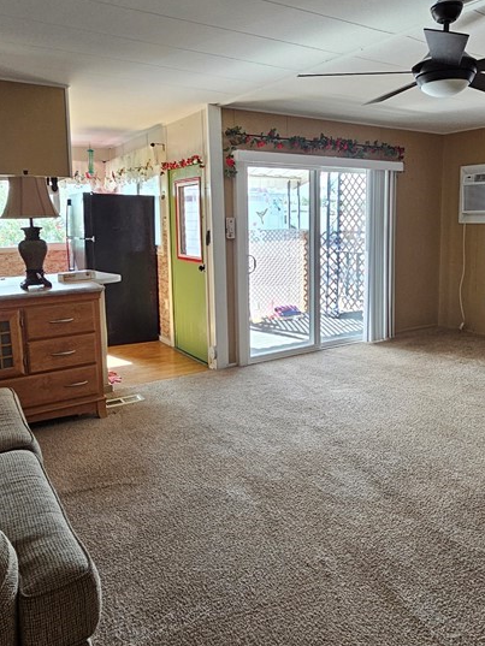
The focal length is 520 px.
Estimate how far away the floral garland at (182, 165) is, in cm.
455.9
